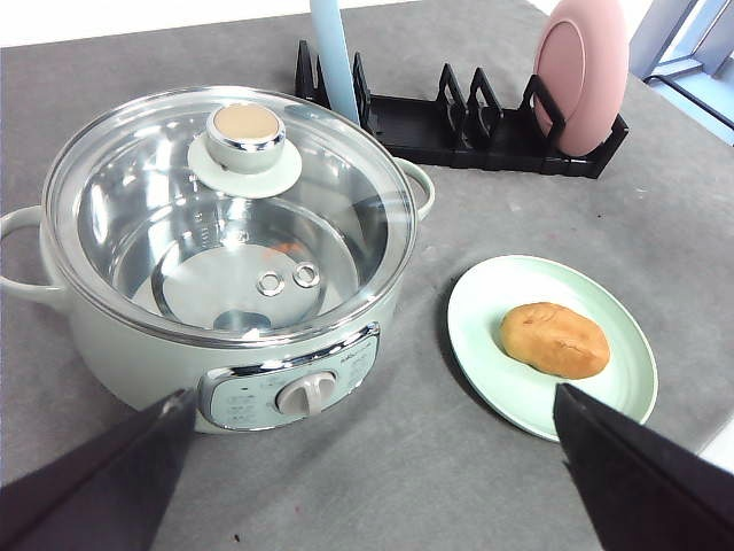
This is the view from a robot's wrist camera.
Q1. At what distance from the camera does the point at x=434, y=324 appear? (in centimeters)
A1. Roughly 50.2 centimeters from the viewpoint.

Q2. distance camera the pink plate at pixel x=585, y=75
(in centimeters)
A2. Estimated at 59.5 centimeters.

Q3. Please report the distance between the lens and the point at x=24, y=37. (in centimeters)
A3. Around 63.3 centimeters.

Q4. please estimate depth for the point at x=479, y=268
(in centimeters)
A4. It's roughly 53.0 centimeters from the lens.

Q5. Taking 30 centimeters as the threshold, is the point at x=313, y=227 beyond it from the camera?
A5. Yes.

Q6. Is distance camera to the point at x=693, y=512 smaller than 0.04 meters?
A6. No.

